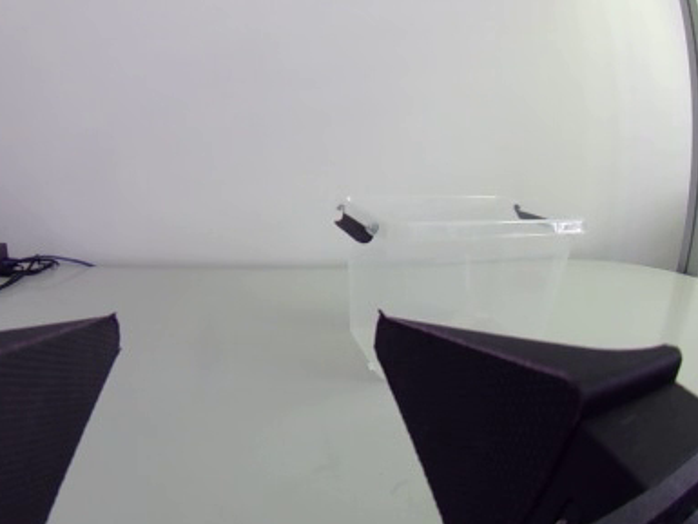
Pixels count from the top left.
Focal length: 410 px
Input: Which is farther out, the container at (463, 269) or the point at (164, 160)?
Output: the point at (164, 160)
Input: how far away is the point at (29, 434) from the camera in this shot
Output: 2.1 in
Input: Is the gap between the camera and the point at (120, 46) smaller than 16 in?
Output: nope
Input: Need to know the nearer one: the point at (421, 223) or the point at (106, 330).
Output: the point at (106, 330)
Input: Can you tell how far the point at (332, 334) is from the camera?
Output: 21.5 in
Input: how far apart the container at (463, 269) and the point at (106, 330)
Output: 14.6 in
